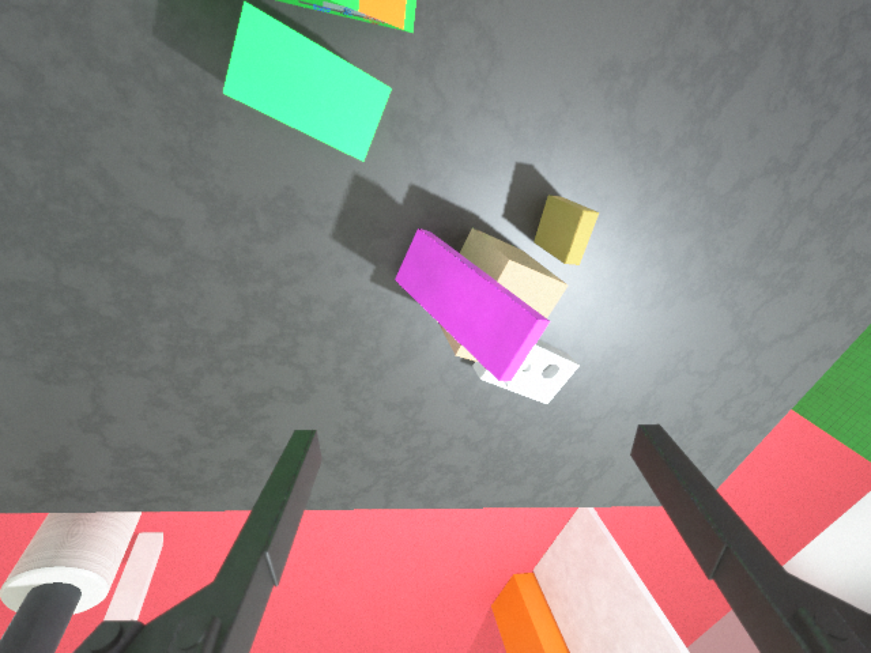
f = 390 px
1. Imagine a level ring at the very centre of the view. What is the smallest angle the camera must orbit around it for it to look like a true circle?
34°.
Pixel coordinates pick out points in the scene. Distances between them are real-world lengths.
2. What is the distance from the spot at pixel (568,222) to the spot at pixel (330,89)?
20 cm.
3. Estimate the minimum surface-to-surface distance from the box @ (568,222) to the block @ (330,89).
16 cm.
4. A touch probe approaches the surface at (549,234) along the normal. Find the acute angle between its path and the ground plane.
0°.
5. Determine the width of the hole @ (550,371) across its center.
2 cm.
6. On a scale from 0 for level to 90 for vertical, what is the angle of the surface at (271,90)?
0°.
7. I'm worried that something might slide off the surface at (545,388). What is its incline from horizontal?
0°.
